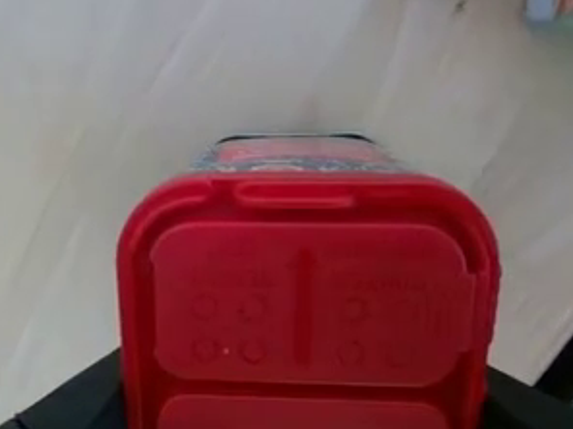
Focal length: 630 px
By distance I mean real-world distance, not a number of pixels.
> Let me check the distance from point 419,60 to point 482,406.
about 4.0 inches
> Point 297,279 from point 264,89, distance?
about 3.7 inches
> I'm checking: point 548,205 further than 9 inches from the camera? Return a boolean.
false
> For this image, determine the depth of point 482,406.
about 3.3 inches
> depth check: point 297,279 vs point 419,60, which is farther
point 419,60
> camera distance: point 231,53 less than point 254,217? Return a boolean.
false
